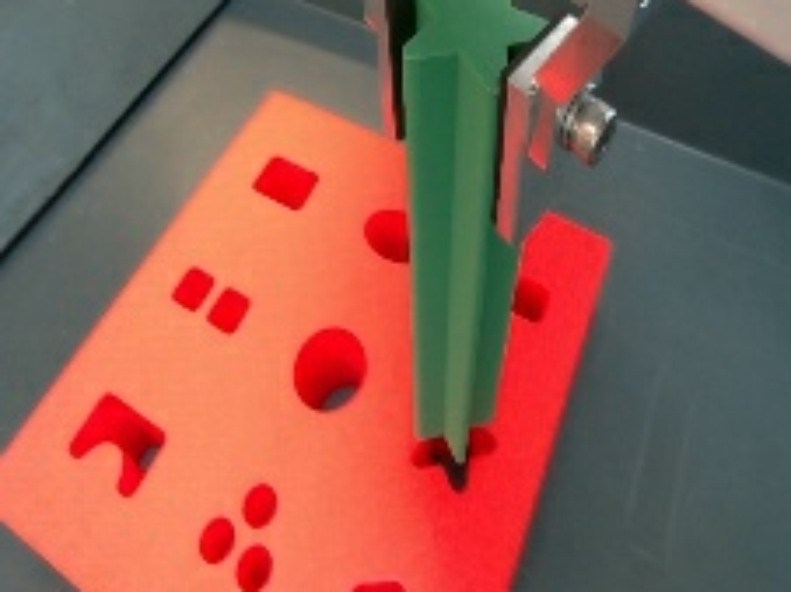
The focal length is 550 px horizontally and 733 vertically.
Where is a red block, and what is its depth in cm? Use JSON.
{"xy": [243, 502], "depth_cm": 23.8}
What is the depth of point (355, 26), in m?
0.466
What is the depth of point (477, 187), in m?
0.133
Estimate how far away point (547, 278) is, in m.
0.286
